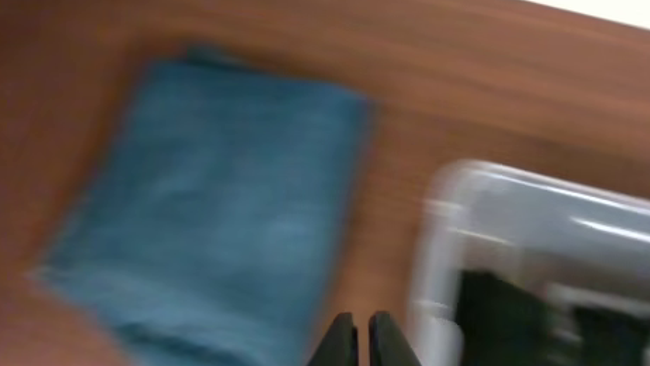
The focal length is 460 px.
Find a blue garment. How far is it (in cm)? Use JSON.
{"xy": [193, 252], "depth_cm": 33.2}
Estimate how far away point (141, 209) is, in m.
0.335
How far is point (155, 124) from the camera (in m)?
0.352
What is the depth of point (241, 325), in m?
0.324
